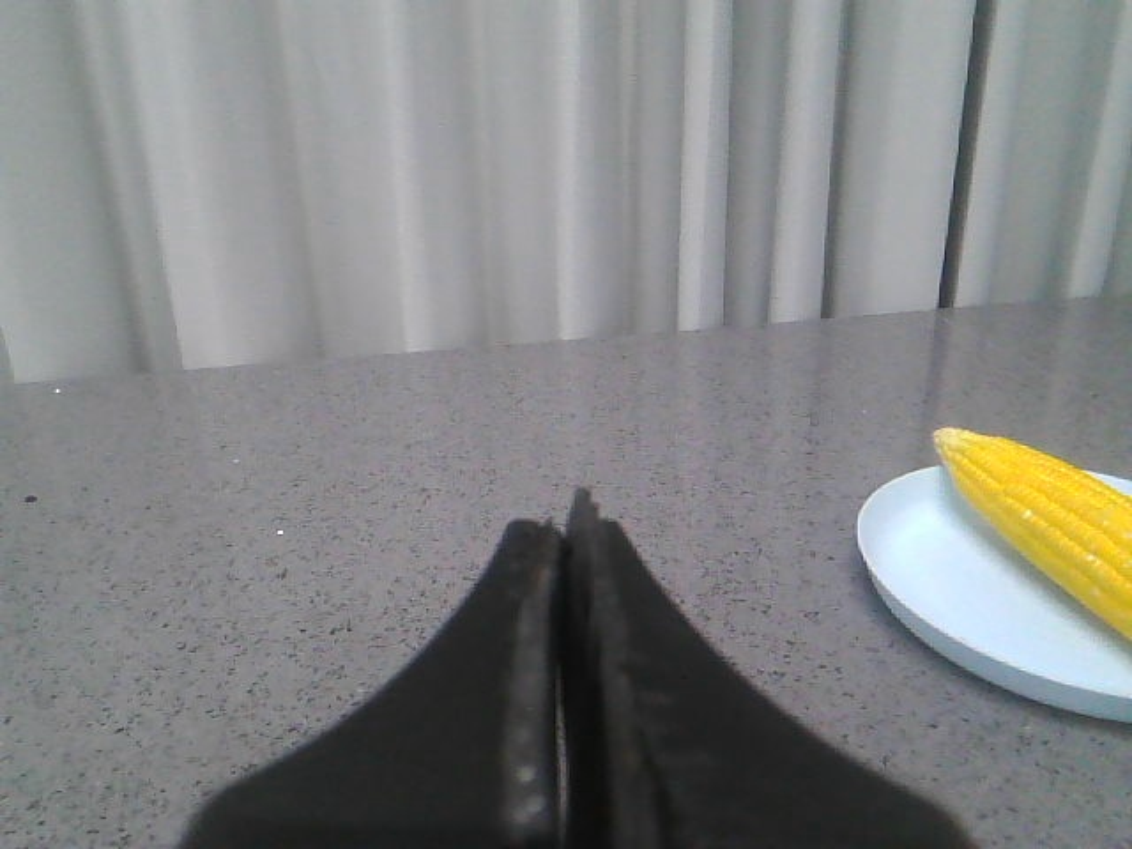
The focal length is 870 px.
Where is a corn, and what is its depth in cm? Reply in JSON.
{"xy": [1067, 520], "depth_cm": 38.0}
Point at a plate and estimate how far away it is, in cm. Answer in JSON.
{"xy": [952, 582], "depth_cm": 40.1}
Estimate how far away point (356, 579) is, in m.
0.43
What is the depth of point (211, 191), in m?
0.67
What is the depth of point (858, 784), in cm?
6.3
